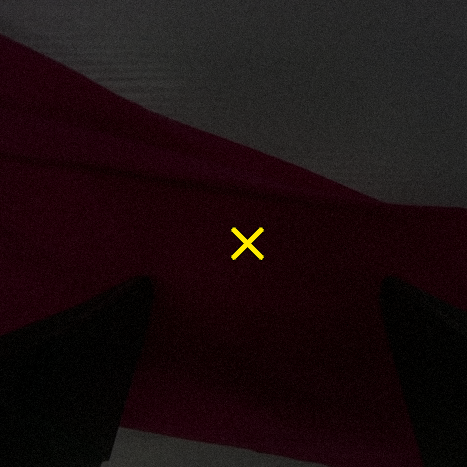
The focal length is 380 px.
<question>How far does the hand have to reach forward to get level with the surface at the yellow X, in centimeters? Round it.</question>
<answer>1cm.</answer>
